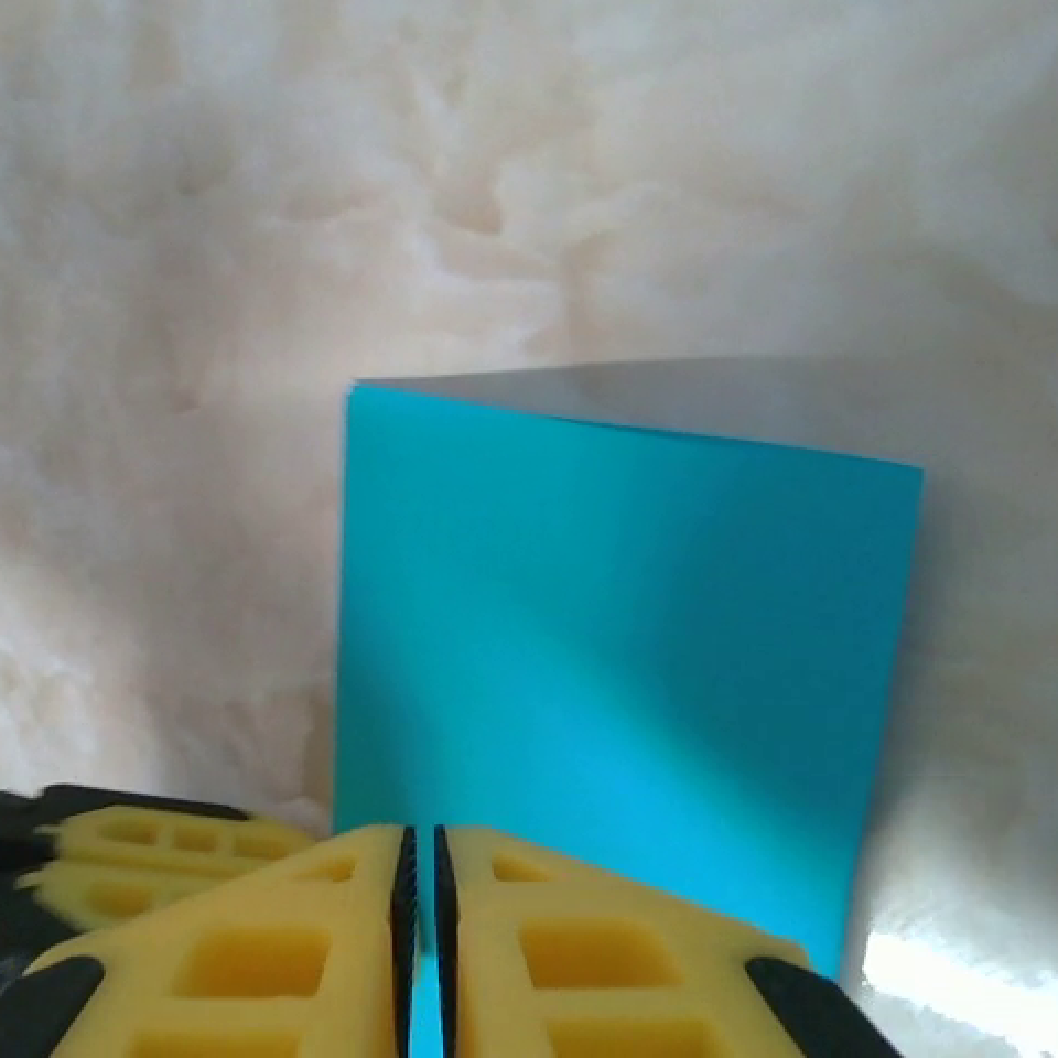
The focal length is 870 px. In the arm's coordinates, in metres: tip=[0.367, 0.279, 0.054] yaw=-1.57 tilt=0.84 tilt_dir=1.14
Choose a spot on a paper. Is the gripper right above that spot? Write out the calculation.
Paper: at (620, 662)
Going straight down, the gripper lands at: (612, 771)
Error right in the picture: about 0.001 m
Error up in the picture: about 0.016 m
Picture right, in the arm's axes = (cos(yaw), sin(yaw)) = (cos(-1.57), sin(-1.57)) = (0.001, -1.000)
Picture up, in the arm's axes = (-sin(yaw), cos(yaw)) = (1.000, 0.001)
Move = error right * picture right + error up * picture up = 0.001 * (0.001, -1.000) + 0.016 * (1.000, 0.001) = (0.016, -0.001) m
Target = tip + move = (0.367, 0.279) + (0.016, -0.001) = (0.383, 0.278) m
Length of the move = sqrt(0.016^2 + (-0.001)^2) = 0.016 m
Lined up (within 0.02 m)? 0.016 < 0.02, so yes
